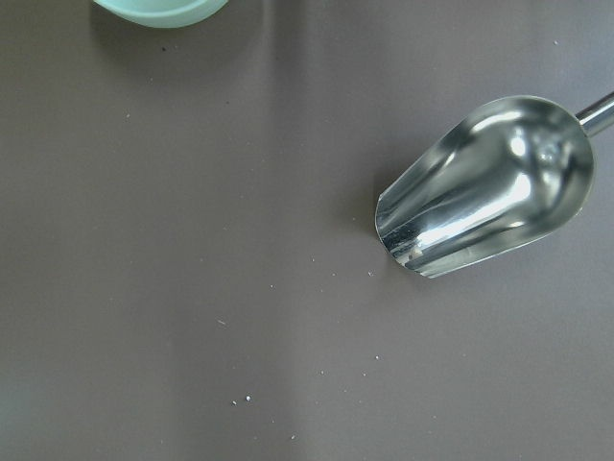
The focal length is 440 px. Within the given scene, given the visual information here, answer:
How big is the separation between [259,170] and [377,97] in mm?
106

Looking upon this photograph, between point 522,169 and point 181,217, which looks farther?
point 181,217

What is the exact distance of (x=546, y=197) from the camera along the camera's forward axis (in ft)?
1.006

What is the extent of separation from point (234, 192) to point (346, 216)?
0.088 metres

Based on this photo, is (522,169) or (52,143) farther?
(52,143)

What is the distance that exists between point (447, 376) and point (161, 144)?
0.921 ft

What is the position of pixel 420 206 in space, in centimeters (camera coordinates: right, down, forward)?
(8.1, -1.7, 31.9)

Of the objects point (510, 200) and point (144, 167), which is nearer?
point (510, 200)

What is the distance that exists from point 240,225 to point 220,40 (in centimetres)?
14.4

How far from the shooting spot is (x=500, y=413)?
13.08 inches

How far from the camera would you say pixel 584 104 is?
0.335 meters

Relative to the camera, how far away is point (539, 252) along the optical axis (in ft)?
1.094

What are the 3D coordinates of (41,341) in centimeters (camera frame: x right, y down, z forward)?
(-20.6, 8.7, 34.3)

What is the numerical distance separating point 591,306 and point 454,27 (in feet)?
0.771

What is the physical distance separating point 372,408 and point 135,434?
7.17 inches

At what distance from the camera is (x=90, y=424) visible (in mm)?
340

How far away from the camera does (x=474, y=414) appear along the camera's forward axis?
0.333 m

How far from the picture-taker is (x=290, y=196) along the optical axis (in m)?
0.339

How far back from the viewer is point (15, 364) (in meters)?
0.343

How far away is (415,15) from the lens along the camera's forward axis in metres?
0.339

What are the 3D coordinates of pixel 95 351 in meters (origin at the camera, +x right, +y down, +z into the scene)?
(-0.164, 0.095, 0.341)
